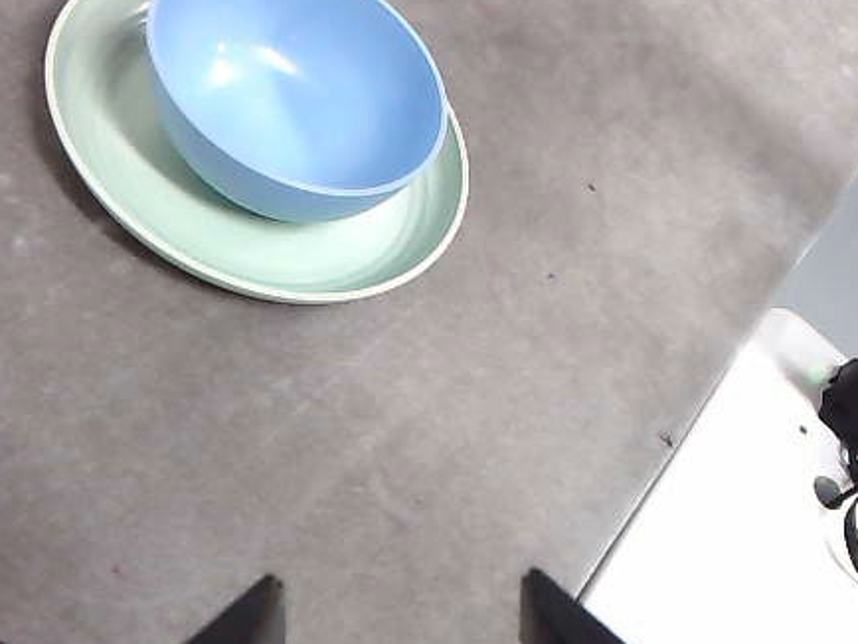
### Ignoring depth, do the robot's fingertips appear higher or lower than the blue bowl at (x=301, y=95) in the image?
lower

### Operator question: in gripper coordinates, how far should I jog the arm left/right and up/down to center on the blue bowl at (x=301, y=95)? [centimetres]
left: 5.4, up: 4.9

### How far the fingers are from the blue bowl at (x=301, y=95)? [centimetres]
37.6

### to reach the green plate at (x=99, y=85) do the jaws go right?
nope

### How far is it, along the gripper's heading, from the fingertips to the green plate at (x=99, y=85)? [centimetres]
32.2

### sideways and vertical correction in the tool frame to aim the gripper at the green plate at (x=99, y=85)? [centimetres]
left: 13.9, up: 5.5

